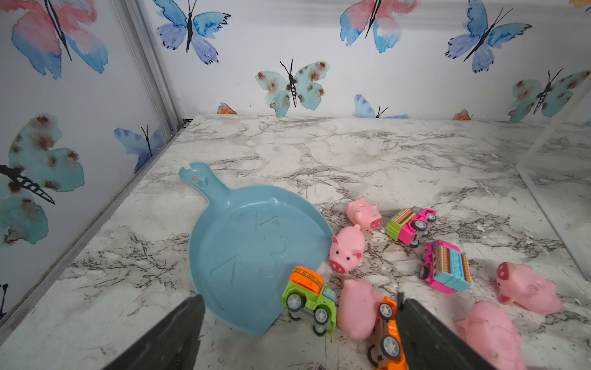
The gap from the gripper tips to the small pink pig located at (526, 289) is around 21.8 centimeters.
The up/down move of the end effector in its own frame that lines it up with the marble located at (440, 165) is 3.6 centimeters down.
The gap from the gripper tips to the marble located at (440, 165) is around 35.7 centimeters.
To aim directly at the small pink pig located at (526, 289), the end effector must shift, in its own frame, down.
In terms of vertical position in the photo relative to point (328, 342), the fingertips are further up.
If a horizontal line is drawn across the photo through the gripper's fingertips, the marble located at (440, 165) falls above it.
